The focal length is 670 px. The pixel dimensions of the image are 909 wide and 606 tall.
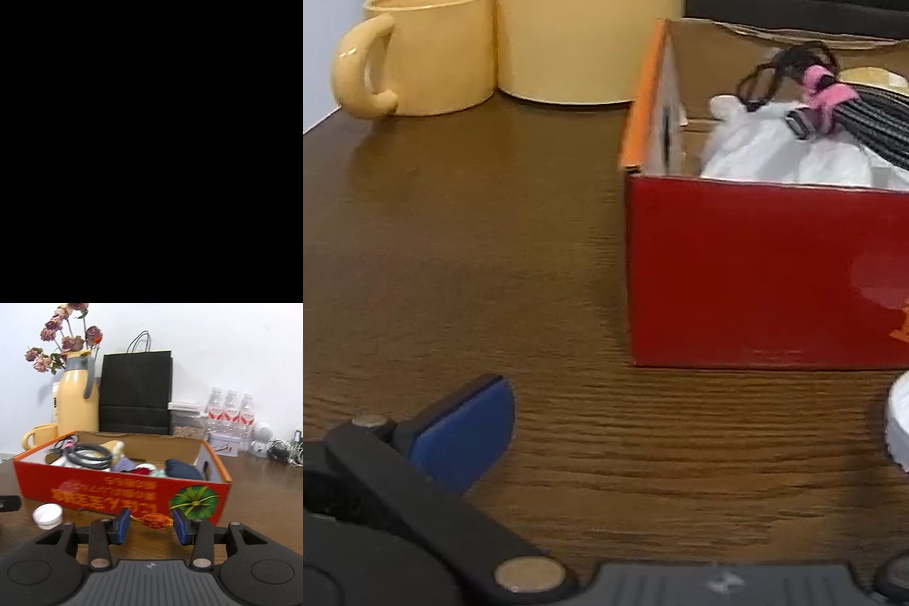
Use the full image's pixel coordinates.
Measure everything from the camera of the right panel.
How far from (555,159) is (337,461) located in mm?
298

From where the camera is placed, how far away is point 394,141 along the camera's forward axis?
15.77 inches

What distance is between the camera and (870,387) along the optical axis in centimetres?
20.9

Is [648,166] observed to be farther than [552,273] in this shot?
No

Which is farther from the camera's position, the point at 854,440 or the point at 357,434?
the point at 854,440

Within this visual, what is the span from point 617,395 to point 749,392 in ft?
0.139

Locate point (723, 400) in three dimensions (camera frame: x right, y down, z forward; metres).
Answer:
(0.037, 0.031, 0.210)

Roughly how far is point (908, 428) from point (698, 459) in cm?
6.1

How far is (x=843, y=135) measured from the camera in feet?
0.766

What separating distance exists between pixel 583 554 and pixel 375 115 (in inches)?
13.58

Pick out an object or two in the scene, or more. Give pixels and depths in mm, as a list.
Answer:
- yellow mug (429, 56): 412 mm

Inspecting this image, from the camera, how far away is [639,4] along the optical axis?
409 mm

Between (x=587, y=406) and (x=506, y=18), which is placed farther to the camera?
(x=506, y=18)

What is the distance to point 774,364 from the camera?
0.706 feet

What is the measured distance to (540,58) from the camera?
426mm

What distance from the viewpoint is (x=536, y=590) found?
6.3cm

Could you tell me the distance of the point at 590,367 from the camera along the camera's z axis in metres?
0.226

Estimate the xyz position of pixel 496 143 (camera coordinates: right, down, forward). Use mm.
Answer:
(-68, -94, 394)
